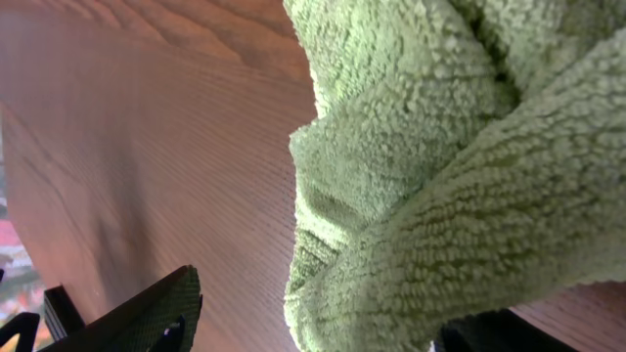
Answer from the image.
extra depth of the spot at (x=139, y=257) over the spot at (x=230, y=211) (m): 0.09
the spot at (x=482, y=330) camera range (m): 0.07
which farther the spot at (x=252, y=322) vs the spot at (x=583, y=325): spot at (x=252, y=322)
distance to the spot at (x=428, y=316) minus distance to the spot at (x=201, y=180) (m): -0.14
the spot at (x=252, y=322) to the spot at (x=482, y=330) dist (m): 0.16
